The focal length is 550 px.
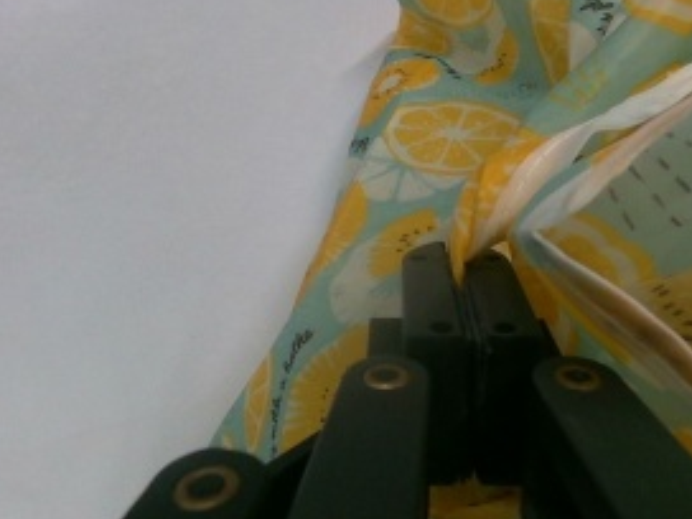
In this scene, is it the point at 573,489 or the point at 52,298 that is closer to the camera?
the point at 573,489

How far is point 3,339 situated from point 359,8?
228 mm

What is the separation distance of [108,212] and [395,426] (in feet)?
0.702

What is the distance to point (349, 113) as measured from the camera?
0.924 feet

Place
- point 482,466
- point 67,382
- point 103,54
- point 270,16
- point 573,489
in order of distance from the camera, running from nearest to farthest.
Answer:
point 573,489 < point 482,466 < point 67,382 < point 103,54 < point 270,16

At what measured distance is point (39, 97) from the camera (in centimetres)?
24.5

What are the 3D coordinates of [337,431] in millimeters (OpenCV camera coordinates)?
(-1, 19, 62)

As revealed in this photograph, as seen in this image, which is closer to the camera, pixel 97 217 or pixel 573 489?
pixel 573 489

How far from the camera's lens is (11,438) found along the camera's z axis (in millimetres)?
220

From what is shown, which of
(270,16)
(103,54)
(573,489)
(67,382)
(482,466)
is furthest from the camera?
(270,16)

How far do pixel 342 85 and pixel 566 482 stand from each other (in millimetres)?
254

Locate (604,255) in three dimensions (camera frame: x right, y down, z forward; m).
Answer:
(0.046, -0.001, 0.095)

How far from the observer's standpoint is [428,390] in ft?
0.225

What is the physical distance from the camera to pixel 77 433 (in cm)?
22.6

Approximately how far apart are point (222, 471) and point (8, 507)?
20.3cm

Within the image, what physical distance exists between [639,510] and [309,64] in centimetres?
26.8

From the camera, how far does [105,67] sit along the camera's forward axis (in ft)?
0.836

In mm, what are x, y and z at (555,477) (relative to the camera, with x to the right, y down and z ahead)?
(25, 26, 64)

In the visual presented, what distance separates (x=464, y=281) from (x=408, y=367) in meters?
0.028

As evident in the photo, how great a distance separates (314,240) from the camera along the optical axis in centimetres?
26.7

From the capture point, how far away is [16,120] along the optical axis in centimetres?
24.1

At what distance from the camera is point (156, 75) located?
0.260 meters

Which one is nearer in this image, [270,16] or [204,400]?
[204,400]
